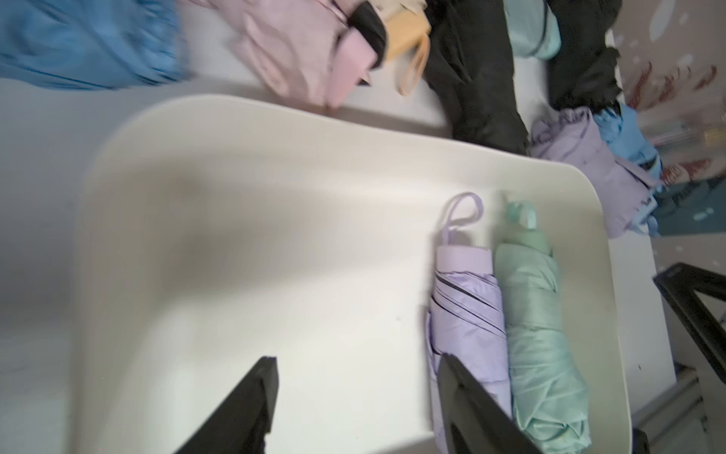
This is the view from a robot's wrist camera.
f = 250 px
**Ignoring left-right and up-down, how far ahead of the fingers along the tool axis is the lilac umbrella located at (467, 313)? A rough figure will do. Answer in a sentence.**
Looking down the gripper's axis, the fingertips are behind the lilac umbrella located at (467, 313) by 9 cm.

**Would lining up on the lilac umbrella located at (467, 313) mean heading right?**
Yes.

